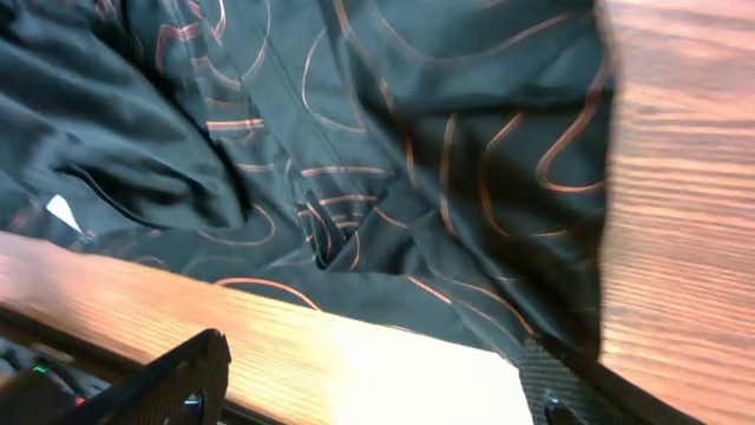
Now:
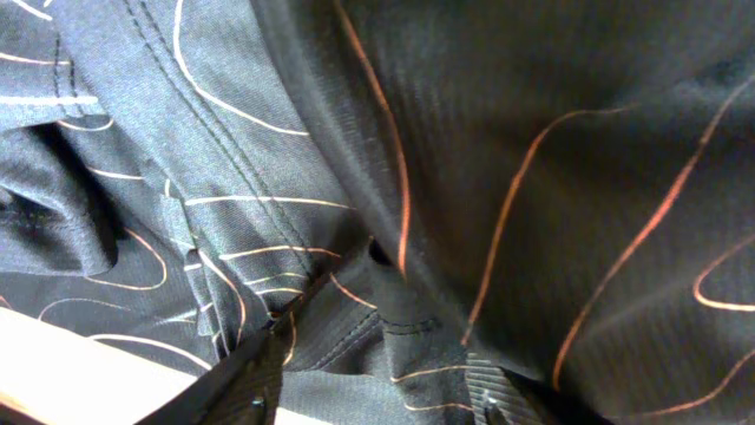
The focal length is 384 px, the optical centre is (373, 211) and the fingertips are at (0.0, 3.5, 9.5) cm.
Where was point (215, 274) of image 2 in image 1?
[315, 215]
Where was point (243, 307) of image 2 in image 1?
[329, 237]
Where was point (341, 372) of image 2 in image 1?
[387, 272]
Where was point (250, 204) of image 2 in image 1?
[334, 171]
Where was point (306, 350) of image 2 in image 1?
[365, 253]
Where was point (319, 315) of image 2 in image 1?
[368, 232]
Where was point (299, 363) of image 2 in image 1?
[362, 263]
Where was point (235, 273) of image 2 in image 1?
[326, 212]
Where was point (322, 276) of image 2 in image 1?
[371, 211]
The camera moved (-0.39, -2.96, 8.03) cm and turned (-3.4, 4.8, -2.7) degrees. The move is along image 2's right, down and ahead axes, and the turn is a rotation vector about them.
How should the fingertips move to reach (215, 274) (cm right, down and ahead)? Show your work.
Match in image 1: (315, 215)
Lens distortion: small
Without the rotation = (315, 215) rotated by (3.4, -4.8, 2.7) degrees = (282, 189)
Shift in y = 189 - 274 = -85 px
Pixels from centre = 189 - 211 = -22 px
Depth = (focal length * move down - pixels from centre * move ahead) / shift = (384 * (-2.96) - (-22) * 8.03) / (-85) = (-1136.64 - (-176.66)) / (-85) = -959.98 / (-85) = 11.3 cm
Right of the camera = (x - centre x) * depth / focal length = (215 - 373) * 11.3 / 384 = -4.6 cm
Down from the camera = (y - centre y) * depth / focal length = (274 - 211) * 11.3 / 384 = 1.9 cm
Offset = (right, down, depth) - fingertips = (-4.6, 1.9, 11.3) - (0.0, 3.5, 9.5) = (-4.6, -1.6, 1.8) cm
Would closing now pinch that exact spot? no
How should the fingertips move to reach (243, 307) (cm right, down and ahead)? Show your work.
Match in image 1: (329, 237)
Lens distortion: small
Without the rotation = (329, 237) rotated by (3.4, -4.8, 2.7) degrees = (295, 211)
Shift in y = 211 - 307 = -96 px
Pixels from centre = 211 - 211 = 0 px
Depth = (focal length * move down - pixels from centre * move ahead) / shift = (384 * (-2.96) - 0 * 8.03) / (-96) = (-1136.64 - 0) / (-96) = -1136.64 / (-96) = 11.8 cm
Right of the camera = (x - centre x) * depth / focal length = (243 - 373) * 11.8 / 384 = -4.0 cm
Down from the camera = (y - centre y) * depth / focal length = (307 - 211) * 11.8 / 384 = 3.0 cm
Offset = (right, down, depth) - fingertips = (-4.0, 3.0, 11.8) - (0.0, 3.5, 9.5) = (-4.0, -0.5, 2.3) cm
Would closing now pinch that exact spot? no
